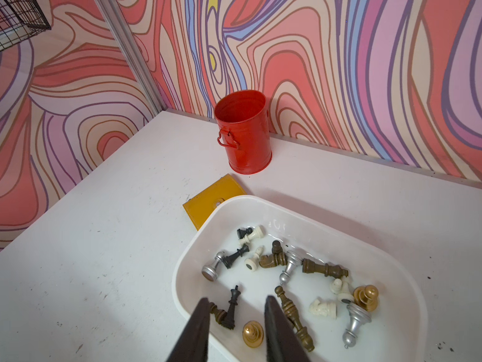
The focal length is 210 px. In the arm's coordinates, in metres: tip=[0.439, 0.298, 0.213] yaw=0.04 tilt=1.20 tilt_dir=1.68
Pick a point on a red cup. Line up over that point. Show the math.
Red cup: at (241, 112)
Where the gripper would land: (271, 358)
Error right in the image ~ -0.017 m
Error up in the image ~ 0.367 m
Image right, in the arm's axes = (cos(yaw), sin(yaw)) = (cos(0.04), sin(0.04)) = (0.999, 0.040)
Image up, in the arm's axes = (-sin(yaw), cos(yaw)) = (-0.040, 0.999)
Move = error right * image right + error up * image up = -0.017 * (0.999, 0.040) + 0.367 * (-0.040, 0.999) = (-0.032, 0.366) m
Target = tip + move = (0.439, 0.298) + (-0.032, 0.366) = (0.407, 0.664) m
Distance to move = sqrt((-0.032)**2 + 0.366**2) = 0.367 m
Lined up before the move (within 0.02 m)? 0.367 >= 0.02, so no
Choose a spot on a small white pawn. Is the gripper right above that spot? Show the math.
Small white pawn: at (320, 308)
Where the gripper would land: (271, 358)
Error right in the image ~ 0.066 m
Error up in the image ~ 0.043 m
Image right, in the arm's axes = (cos(yaw), sin(yaw)) = (cos(0.04), sin(0.04)) = (0.999, 0.040)
Image up, in the arm's axes = (-sin(yaw), cos(yaw)) = (-0.040, 0.999)
Move = error right * image right + error up * image up = 0.066 * (0.999, 0.040) + 0.043 * (-0.040, 0.999) = (0.064, 0.046) m
Target = tip + move = (0.439, 0.298) + (0.064, 0.046) = (0.503, 0.344) m
Distance to move = sqrt(0.064**2 + 0.046**2) = 0.079 m
Lined up (within 0.02 m)? 0.079 >= 0.02, so no
